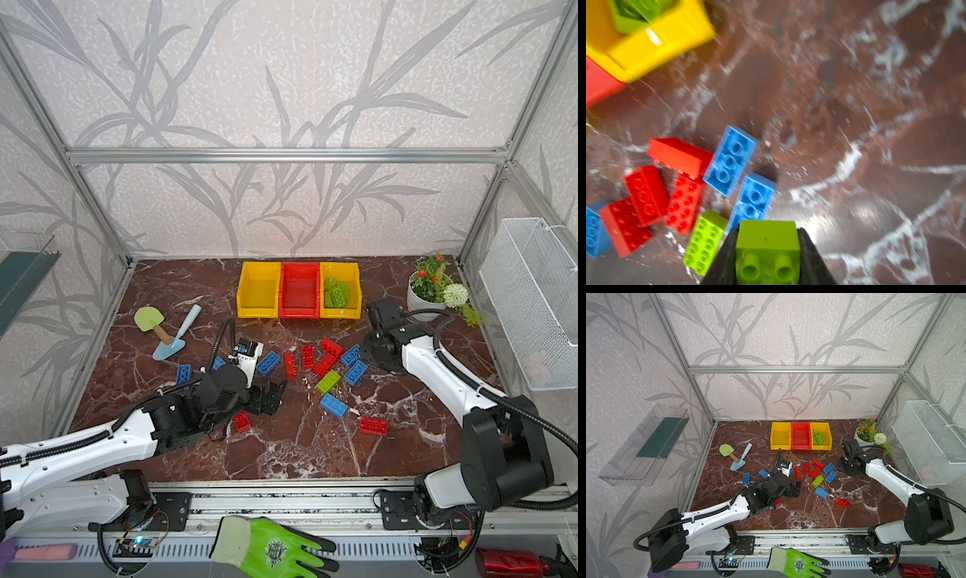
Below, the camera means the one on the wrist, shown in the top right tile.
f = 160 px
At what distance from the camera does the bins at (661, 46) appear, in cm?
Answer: Somewhere near 15.3 centimetres.
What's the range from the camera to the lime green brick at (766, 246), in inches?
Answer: 2.9 inches or so.
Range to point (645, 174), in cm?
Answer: 18.5 centimetres from the camera.
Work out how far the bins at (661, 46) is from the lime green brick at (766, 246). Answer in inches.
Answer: My estimate is 7.5 inches.
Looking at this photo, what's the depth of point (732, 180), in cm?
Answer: About 17.1 centimetres.
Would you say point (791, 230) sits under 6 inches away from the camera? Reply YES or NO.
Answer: YES
